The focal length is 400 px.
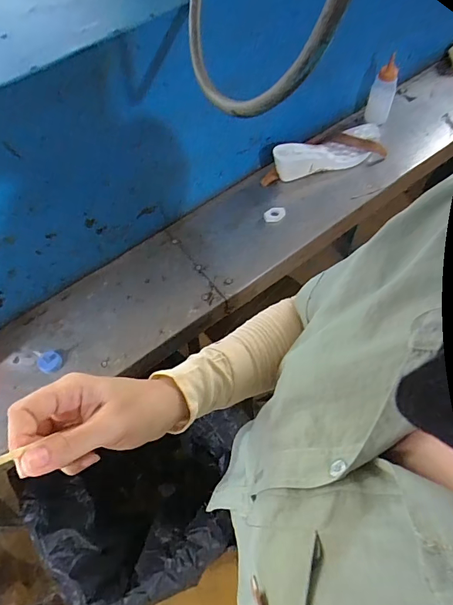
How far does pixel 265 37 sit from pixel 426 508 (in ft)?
2.378

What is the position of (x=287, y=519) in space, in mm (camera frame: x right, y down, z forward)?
(40, 142, 260)

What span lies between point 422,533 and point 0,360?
68.5cm

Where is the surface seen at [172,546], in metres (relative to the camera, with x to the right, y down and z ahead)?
(-0.100, 0.456, 0.746)

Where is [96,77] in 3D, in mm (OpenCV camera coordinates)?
(-163, -283, 501)

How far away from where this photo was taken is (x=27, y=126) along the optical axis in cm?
49.8

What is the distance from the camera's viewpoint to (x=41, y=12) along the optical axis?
20.26 inches

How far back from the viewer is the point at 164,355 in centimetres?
72.0

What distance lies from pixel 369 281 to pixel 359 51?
2.093 ft

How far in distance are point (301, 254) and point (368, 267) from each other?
48.5cm

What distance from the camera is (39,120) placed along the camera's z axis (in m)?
0.501

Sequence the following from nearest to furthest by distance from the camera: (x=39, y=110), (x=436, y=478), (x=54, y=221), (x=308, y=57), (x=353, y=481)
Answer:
(x=436, y=478)
(x=353, y=481)
(x=308, y=57)
(x=39, y=110)
(x=54, y=221)

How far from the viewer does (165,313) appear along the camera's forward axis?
70.5 centimetres

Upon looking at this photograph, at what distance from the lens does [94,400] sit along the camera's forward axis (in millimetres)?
279

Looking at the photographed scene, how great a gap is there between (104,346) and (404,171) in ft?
2.240

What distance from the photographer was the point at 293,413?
11.58 inches

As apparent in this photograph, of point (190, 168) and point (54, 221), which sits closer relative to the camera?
point (54, 221)

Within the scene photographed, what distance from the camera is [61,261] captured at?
67.8cm

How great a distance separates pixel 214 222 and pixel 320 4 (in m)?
0.406

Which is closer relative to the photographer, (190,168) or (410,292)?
(410,292)

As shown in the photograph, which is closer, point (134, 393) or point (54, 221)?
point (134, 393)

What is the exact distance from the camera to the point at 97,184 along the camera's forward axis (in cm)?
62.2

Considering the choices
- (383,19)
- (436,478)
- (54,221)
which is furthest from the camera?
(383,19)
